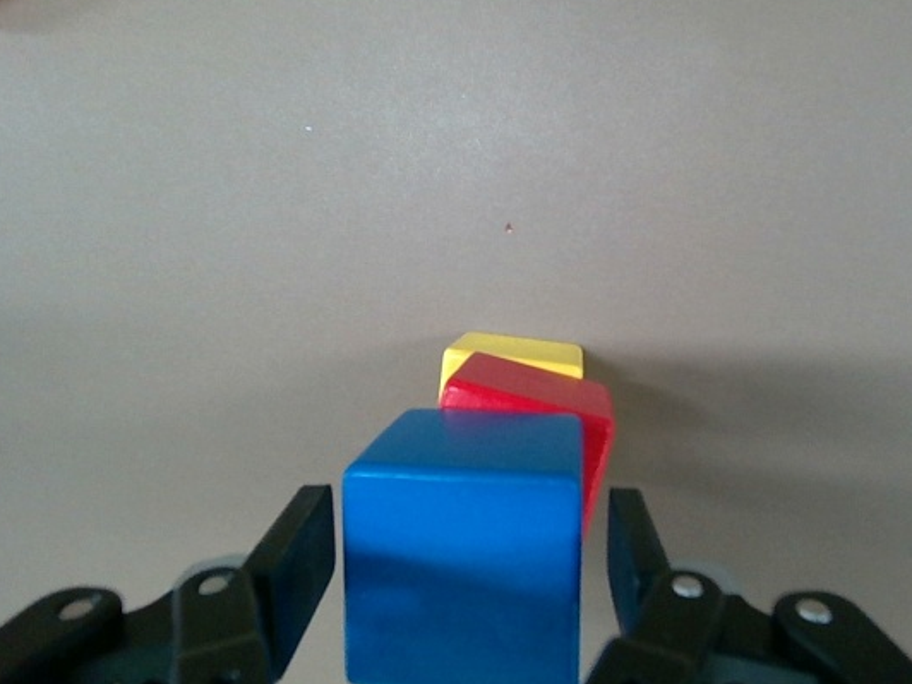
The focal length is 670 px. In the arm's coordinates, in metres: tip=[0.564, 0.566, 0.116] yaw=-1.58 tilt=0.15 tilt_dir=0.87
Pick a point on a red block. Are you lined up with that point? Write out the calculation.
Red block: at (494, 386)
Where the gripper would land: (476, 520)
Offset right in the image: about 0.002 m
Offset up in the image: about 0.029 m
Image right, in the arm's axes = (cos(yaw), sin(yaw)) = (cos(-1.58), sin(-1.58)) = (-0.009, -1.000)
Image up, in the arm's axes = (-sin(yaw), cos(yaw)) = (1.000, -0.009)
Move = offset right * image right + offset up * image up = 0.002 * (-0.009, -1.000) + 0.029 * (1.000, -0.009) = (0.029, -0.002) m
New position = tip + move = (0.564, 0.566) + (0.029, -0.002) = (0.593, 0.564) m
Length of the move = sqrt(0.029^2 + (-0.002)^2) = 0.029 m
Lined up (within 0.02 m)? 0.029 >= 0.02, so no
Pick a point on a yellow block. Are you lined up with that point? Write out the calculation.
Yellow block: at (559, 357)
Where the gripper would land: (476, 520)
Offset right in the image: about 0.017 m
Offset up in the image: about 0.027 m
Image right, in the arm's axes = (cos(yaw), sin(yaw)) = (cos(-1.58), sin(-1.58)) = (-0.009, -1.000)
Image up, in the arm's axes = (-sin(yaw), cos(yaw)) = (1.000, -0.009)
Move = offset right * image right + offset up * image up = 0.017 * (-0.009, -1.000) + 0.027 * (1.000, -0.009) = (0.027, -0.017) m
New position = tip + move = (0.564, 0.566) + (0.027, -0.017) = (0.591, 0.549) m
Length of the move = sqrt(0.027^2 + (-0.017)^2) = 0.032 m
Lined up (within 0.02 m)? 0.032 >= 0.02, so no
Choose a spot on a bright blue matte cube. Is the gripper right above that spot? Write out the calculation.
Bright blue matte cube: at (460, 503)
Where the gripper would land: (476, 520)
Offset right in the image: about 0.003 m
Offset up in the image: about 0.015 m
Image right, in the arm's axes = (cos(yaw), sin(yaw)) = (cos(-1.58), sin(-1.58)) = (-0.009, -1.000)
Image up, in the arm's axes = (-sin(yaw), cos(yaw)) = (1.000, -0.009)
Move = offset right * image right + offset up * image up = 0.003 * (-0.009, -1.000) + 0.015 * (1.000, -0.009) = (0.015, -0.003) m
New position = tip + move = (0.564, 0.566) + (0.015, -0.003) = (0.579, 0.563) m
Length of the move = sqrt(0.015^2 + (-0.003)^2) = 0.015 m
Lined up (within 0.02 m)? 0.015 < 0.02, so yes
